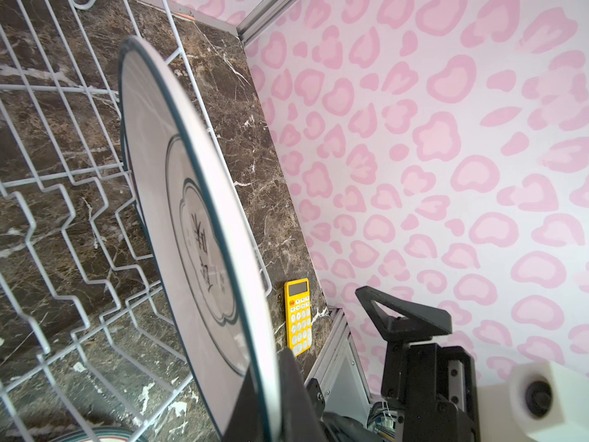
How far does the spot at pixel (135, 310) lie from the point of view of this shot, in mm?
280
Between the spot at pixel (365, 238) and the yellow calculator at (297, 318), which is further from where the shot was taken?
spot at pixel (365, 238)
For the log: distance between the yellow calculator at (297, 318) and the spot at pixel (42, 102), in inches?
19.7
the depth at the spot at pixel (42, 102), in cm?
23.6
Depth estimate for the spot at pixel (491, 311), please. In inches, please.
22.6
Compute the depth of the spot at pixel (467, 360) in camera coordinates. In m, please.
0.224
